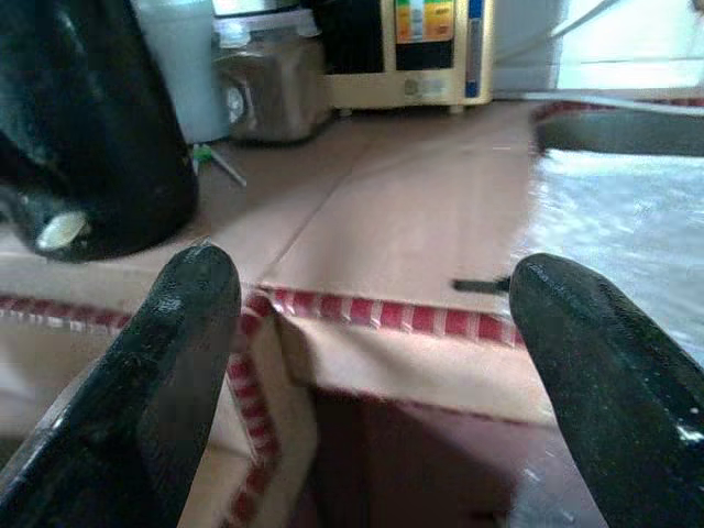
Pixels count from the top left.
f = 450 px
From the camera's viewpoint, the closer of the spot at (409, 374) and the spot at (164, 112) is the spot at (409, 374).
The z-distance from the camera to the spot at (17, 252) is 38.7 cm.
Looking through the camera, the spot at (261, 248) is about 35.9 cm away.
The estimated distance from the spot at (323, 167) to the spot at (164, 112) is 17.4 cm.
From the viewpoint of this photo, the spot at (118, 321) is 29.8 cm away.
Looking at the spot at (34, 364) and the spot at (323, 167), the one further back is the spot at (323, 167).
